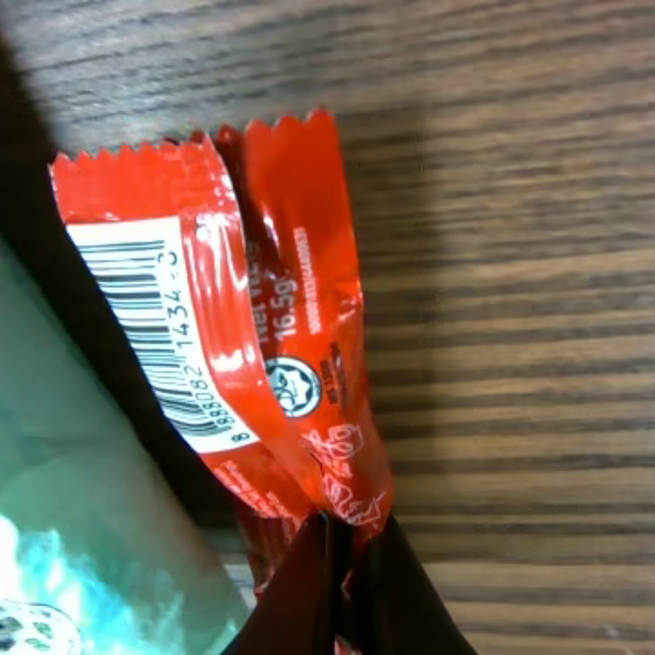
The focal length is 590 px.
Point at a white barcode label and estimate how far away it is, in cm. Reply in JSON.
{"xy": [131, 248], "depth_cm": 6.7}
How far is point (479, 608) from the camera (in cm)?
9.8
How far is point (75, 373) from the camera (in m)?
0.083
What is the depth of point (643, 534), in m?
0.085
